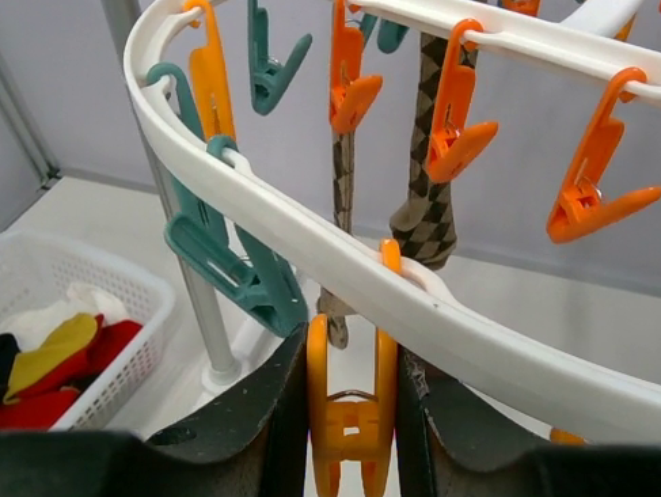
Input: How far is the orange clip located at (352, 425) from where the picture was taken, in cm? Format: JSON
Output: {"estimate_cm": 13}
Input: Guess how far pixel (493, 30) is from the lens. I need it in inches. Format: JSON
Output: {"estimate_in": 8}
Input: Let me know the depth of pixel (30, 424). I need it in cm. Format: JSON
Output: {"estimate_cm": 54}
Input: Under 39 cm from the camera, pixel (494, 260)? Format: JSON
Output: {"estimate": false}
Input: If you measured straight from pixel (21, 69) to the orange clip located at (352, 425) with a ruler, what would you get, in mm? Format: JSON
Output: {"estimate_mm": 885}
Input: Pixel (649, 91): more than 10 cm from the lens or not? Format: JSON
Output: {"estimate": true}
